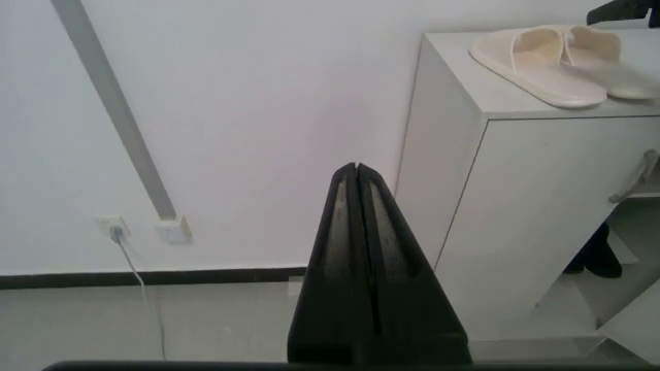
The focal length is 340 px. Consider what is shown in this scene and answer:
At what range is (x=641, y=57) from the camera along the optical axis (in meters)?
0.41

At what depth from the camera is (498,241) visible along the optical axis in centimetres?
43.7

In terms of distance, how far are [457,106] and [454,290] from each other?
30.1cm

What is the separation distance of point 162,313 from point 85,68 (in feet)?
1.91

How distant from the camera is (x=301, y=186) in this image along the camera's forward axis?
25.83 inches

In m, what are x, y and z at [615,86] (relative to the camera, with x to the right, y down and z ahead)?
(0.278, -0.101, 0.314)

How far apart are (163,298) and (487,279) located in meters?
0.74

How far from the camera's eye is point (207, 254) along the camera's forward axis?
0.78m

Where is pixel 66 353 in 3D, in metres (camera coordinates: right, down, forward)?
(-0.586, 0.370, 0.741)

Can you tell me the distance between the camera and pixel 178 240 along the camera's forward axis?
2.366 feet

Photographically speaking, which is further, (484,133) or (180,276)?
(180,276)

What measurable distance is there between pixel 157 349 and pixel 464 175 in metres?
0.77

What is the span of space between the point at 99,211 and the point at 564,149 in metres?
0.79

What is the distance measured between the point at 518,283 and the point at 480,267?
0.330ft

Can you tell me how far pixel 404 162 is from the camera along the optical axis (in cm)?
59.8

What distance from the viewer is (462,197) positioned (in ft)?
1.22

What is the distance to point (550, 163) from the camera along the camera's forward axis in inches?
13.68

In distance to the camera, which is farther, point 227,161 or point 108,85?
point 227,161

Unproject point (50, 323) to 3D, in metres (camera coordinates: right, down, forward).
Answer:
(-0.657, 0.316, 0.782)

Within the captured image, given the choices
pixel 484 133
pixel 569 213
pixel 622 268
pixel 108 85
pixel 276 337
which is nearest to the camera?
pixel 484 133

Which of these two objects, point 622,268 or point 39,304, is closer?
point 622,268

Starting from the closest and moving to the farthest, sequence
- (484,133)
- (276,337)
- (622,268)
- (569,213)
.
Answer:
(484,133)
(569,213)
(622,268)
(276,337)

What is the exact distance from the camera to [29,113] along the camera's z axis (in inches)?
20.71
